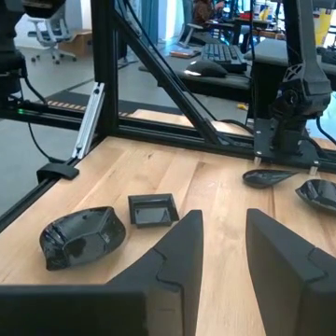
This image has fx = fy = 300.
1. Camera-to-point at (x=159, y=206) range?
That's 42 centimetres.
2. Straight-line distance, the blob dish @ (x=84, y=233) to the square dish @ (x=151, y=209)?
I get 10 centimetres.
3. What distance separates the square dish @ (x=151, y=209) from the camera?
41 centimetres from the camera.
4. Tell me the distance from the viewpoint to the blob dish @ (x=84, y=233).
I'd estimate 35 centimetres.
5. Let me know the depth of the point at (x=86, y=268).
Maybe 34 centimetres.
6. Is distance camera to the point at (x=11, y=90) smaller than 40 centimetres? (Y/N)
N
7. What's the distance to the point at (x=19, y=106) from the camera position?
I'd estimate 70 centimetres.
